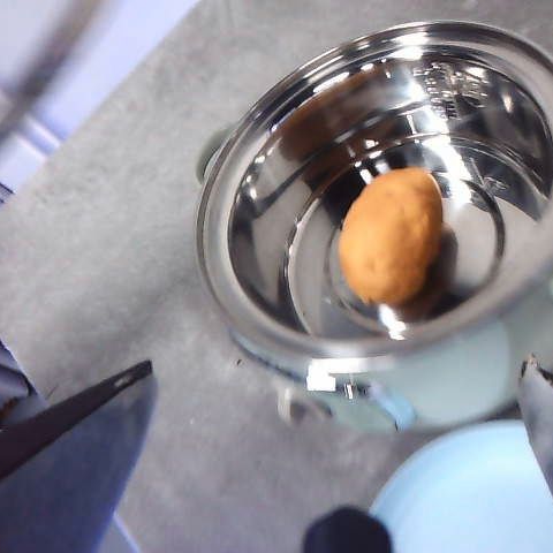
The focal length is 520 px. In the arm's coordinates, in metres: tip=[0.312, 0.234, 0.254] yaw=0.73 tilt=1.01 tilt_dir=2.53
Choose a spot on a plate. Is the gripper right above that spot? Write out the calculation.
Plate: at (472, 492)
Going straight down, the gripper lands at: (465, 522)
Offset right in the picture ≈ 0.007 m
Offset up in the picture ≈ 0.015 m
Picture right, in the arm's axes = (cos(yaw), sin(yaw)) = (cos(0.73), sin(0.73)) = (0.745, 0.667)
Picture up, in the arm's axes = (-sin(yaw), cos(yaw)) = (-0.667, 0.745)
Move = offset right × picture right + offset up × picture up = 0.007 × (0.745, 0.667) + 0.015 × (-0.667, 0.745) = (-0.005, 0.016) m
Goal = tip + move = (0.312, 0.234) + (-0.005, 0.016) = (0.307, 0.250) m
Distance to move = √((-0.005)² + 0.016²) = 0.017 m
Lined up (within 0.02 m)? 0.017 < 0.02, so yes
